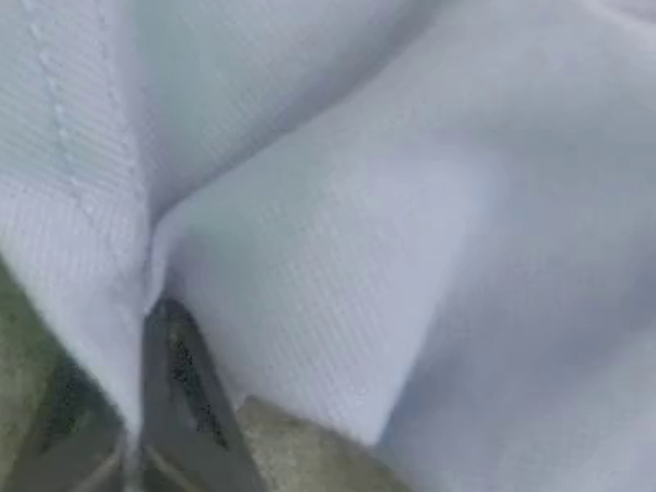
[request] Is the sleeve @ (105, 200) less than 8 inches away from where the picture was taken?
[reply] Yes.
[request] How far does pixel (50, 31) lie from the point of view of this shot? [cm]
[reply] Around 9 centimetres.
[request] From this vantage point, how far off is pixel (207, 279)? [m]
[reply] Depth: 0.10 metres.
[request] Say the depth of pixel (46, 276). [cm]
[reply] The camera is 8 centimetres from pixel (46, 276).
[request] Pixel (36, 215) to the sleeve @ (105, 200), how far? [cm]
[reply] Best guess: 1 centimetre.
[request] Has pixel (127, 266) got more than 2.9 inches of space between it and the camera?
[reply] Yes.
